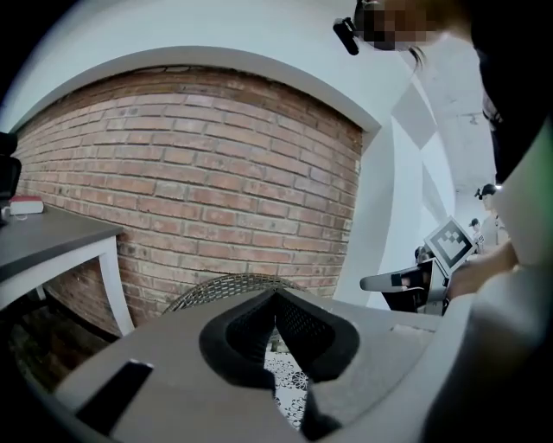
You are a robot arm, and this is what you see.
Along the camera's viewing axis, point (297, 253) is 52.5 cm out.
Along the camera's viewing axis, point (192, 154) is 36.5 cm out.
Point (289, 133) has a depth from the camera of 45.4 cm.
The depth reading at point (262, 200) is 45.7 cm.
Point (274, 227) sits 48.2 cm from the camera.
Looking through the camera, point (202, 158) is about 37.8 cm away.
